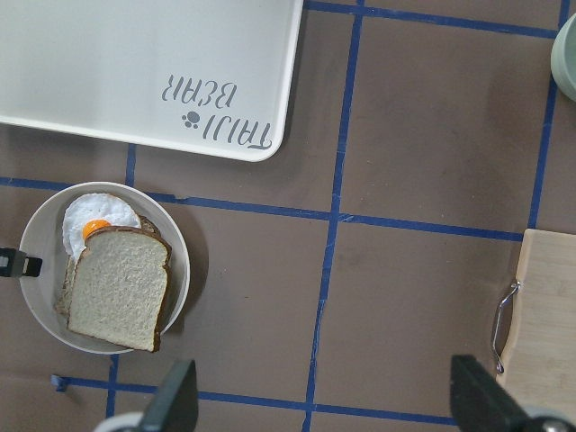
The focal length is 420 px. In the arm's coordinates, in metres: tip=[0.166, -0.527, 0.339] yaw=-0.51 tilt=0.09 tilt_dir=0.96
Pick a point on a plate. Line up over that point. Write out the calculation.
Plate: at (40, 242)
Going straight down, the gripper lands at: (299, 257)
Gap right in the picture ≈ -0.295 m
Gap up in the picture ≈ 0.025 m
Picture right, in the arm's axes = (cos(yaw), sin(yaw)) = (cos(-0.51), sin(-0.51)) = (0.873, -0.488)
Picture up, in the arm's axes = (-sin(yaw), cos(yaw)) = (0.488, 0.873)
Move = gap right × picture right + gap up × picture up = -0.295 × (0.873, -0.488) + 0.025 × (0.488, 0.873) = (-0.245, 0.166) m
Target = tip + move = (0.166, -0.527) + (-0.245, 0.166) = (-0.079, -0.361) m
Distance to move = √((-0.245)² + 0.166²) = 0.296 m
Lined up before moving (within 0.02 m)? 0.296 ≥ 0.02, so no
